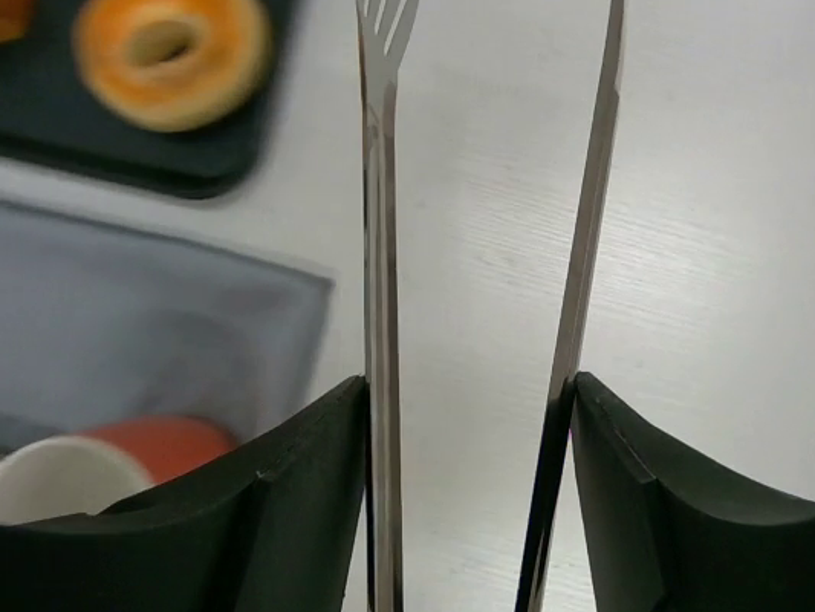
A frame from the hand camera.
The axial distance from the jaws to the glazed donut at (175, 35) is 23.7cm.
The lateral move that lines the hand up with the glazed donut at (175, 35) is 16.3cm to the left.
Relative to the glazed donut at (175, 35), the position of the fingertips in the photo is lower.
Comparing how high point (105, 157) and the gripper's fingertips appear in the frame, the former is higher.
